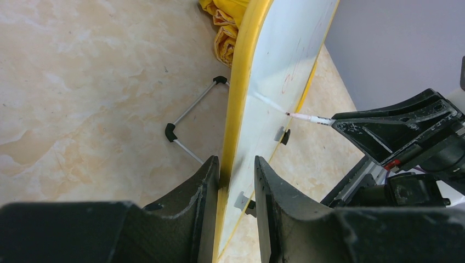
Is the board at 268,44 leftward or rightward of the gripper?
(a) left
(b) right
b
Is the white marker at 327,121 leftward or rightward of the gripper?
(a) right
(b) left
a
The white marker at 327,121: still ahead of the fingertips after they advance 20 centimetres in the direction they face?
(a) No
(b) Yes
a
Along the approach vector, what's the offset from the TCP to the board at 268,44?
1.6 centimetres
